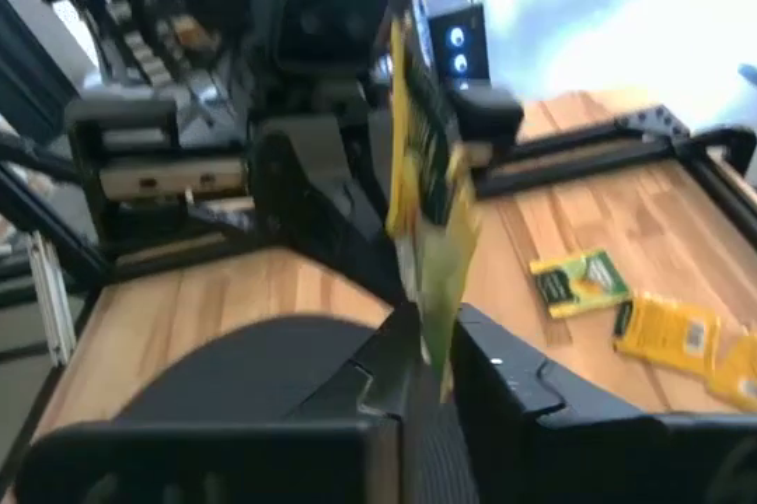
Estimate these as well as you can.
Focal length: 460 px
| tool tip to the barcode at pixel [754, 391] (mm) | 346 |
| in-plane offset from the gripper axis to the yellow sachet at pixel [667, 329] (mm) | 215 to the right / 140 down |
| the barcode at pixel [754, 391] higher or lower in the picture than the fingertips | lower |
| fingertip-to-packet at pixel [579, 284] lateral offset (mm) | 161 to the right |
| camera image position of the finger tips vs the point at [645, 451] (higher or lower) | higher |
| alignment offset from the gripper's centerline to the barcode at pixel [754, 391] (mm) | 251 to the right / 158 down |
